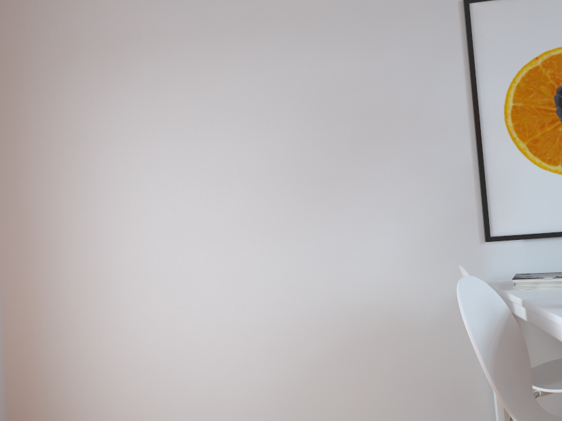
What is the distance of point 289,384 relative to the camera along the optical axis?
267cm

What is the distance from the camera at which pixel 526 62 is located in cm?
256

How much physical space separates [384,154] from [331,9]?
2.30 feet

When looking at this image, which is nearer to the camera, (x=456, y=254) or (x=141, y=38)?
(x=456, y=254)

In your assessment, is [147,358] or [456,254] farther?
[147,358]

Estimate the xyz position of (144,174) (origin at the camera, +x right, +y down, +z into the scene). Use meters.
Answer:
(-0.64, -0.17, 2.80)

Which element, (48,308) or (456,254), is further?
(48,308)

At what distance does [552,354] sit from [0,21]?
2.98 metres

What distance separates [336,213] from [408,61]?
2.41 feet

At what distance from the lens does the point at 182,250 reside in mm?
2763

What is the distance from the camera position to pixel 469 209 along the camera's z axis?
102 inches

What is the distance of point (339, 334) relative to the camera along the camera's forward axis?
265cm

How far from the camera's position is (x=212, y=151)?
2755mm

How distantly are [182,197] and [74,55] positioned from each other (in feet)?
2.90

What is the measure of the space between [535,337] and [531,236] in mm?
422

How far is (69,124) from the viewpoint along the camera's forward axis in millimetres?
2860

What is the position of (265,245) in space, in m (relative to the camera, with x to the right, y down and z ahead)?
(-0.07, 0.16, 2.71)

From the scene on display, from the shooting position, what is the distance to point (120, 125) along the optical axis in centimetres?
282

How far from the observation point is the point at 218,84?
276 centimetres

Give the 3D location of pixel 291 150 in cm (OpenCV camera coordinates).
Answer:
(5, -27, 270)

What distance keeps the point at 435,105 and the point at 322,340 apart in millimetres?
1143
